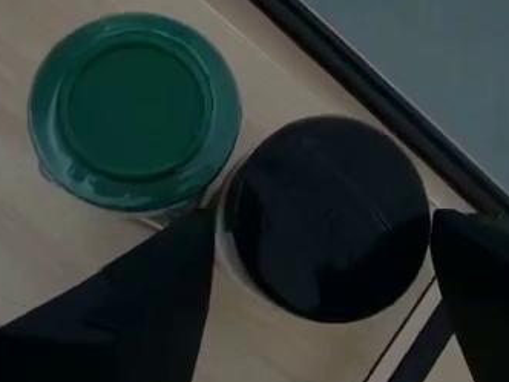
1. Tell me the distance between the camera and the dark-lidded jar at (325, 218).
10 cm.
